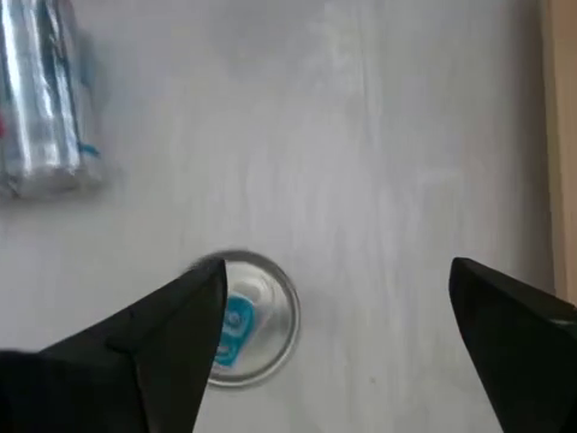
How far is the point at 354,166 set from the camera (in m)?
0.302

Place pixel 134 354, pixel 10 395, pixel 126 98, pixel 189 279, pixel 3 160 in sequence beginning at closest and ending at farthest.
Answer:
pixel 10 395, pixel 134 354, pixel 189 279, pixel 3 160, pixel 126 98

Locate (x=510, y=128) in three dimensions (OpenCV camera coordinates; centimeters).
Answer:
(18.4, -7.3, 31.5)

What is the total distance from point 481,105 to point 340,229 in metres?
0.161

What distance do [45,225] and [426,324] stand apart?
0.282 metres

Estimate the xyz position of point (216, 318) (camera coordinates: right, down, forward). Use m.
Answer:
(-0.018, 0.025, 0.097)

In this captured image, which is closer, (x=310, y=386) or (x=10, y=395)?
(x=10, y=395)

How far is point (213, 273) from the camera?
0.096 meters

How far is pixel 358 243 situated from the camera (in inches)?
11.39

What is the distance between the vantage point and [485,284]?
0.279 ft

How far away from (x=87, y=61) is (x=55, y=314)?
6.88 inches

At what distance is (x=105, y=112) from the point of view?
30.1cm

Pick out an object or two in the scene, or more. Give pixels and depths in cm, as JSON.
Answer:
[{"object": "standing silver can", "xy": [243, 333], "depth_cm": 14.3}]

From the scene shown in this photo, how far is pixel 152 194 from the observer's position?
290mm

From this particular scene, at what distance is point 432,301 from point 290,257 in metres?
0.109

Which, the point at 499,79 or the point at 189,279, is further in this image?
the point at 499,79

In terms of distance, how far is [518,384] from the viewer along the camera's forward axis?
0.246 ft

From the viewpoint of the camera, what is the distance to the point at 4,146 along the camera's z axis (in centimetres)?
24.5
